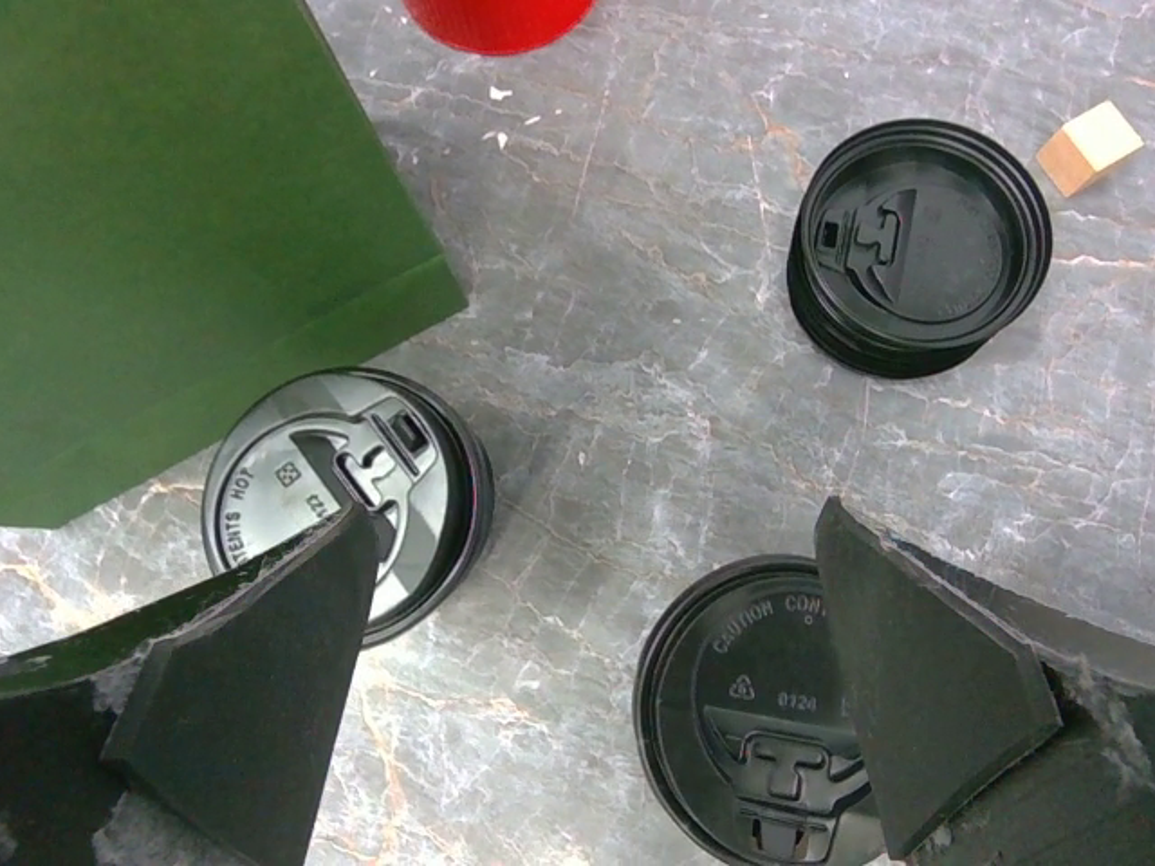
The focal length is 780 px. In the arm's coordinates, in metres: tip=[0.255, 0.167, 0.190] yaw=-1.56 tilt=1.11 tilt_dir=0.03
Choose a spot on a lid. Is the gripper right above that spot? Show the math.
Lid: pixel (349, 437)
Spot straight below the gripper: (615, 573)
Offset right in the picture: about -0.077 m
Offset up in the picture: about 0.035 m
Picture right, in the arm's axes = (cos(yaw), sin(yaw)) = (cos(-1.56), sin(-1.56)) = (0.011, -1.000)
Picture up, in the arm's axes = (-sin(yaw), cos(yaw)) = (1.000, 0.011)
Move = offset right * picture right + offset up * picture up = -0.077 * (0.011, -1.000) + 0.035 * (1.000, 0.011) = (0.034, 0.077) m
Target = tip + move = (0.255, 0.167) + (0.034, 0.077) = (0.289, 0.244) m
Length of the move = sqrt(0.034^2 + 0.077^2) = 0.084 m
Lined up (within 0.02 m)? 0.084 >= 0.02, so no
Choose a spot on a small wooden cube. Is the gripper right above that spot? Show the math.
Small wooden cube: pixel (1098, 139)
Spot straight below the gripper: (615, 573)
Offset right in the picture: about 0.209 m
Offset up in the picture: about 0.181 m
Picture right, in the arm's axes = (cos(yaw), sin(yaw)) = (cos(-1.56), sin(-1.56)) = (0.011, -1.000)
Picture up, in the arm's axes = (-sin(yaw), cos(yaw)) = (1.000, 0.011)
Move = offset right * picture right + offset up * picture up = 0.209 * (0.011, -1.000) + 0.181 * (1.000, 0.011) = (0.183, -0.207) m
Target = tip + move = (0.255, 0.167) + (0.183, -0.207) = (0.438, -0.040) m
Length of the move = sqrt(0.183^2 + (-0.207)^2) = 0.276 m
Lined up (within 0.02 m)? 0.276 >= 0.02, so no
